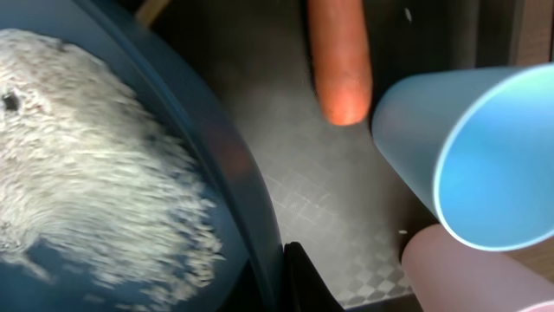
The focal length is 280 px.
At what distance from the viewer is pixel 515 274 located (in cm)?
15.3

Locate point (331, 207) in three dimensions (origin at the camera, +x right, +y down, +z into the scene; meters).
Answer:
(0.037, 0.036, 0.198)

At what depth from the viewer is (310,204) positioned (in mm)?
194

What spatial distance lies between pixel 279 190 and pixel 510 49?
0.170 meters

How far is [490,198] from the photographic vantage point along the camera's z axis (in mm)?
140

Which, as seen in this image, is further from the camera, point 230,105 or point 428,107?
point 230,105

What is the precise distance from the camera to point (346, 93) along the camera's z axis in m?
0.141

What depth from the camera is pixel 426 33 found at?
16.4 cm

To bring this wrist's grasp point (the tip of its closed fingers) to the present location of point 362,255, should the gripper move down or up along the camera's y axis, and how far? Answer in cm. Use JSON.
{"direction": "down", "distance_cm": 4.2}

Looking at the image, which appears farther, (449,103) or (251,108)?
(251,108)

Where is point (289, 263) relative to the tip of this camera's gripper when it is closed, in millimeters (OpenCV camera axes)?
(4, -5, -19)

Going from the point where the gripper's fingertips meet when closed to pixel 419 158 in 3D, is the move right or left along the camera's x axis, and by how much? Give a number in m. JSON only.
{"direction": "right", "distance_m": 0.058}

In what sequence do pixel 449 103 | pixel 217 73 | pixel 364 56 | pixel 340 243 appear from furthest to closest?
pixel 340 243 > pixel 217 73 > pixel 364 56 > pixel 449 103

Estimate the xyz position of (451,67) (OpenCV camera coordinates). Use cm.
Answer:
(10.7, -5.5, 17.3)

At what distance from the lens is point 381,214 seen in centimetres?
20.5

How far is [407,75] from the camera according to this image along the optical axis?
0.562ft

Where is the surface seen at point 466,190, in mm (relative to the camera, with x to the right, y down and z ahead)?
(100, 18, 149)

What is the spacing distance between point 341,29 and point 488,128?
9.8cm

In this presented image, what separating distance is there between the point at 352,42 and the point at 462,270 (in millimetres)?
147

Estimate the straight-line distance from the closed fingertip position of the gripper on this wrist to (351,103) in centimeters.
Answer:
8.7

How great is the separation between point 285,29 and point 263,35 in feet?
0.041

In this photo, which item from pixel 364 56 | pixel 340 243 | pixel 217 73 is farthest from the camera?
pixel 340 243

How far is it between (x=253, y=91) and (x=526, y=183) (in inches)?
5.74

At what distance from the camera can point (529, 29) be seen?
17.0 cm

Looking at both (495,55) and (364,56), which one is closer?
(364,56)

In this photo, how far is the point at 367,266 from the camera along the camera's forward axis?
0.220 meters

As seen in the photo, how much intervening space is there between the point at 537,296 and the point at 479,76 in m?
0.116
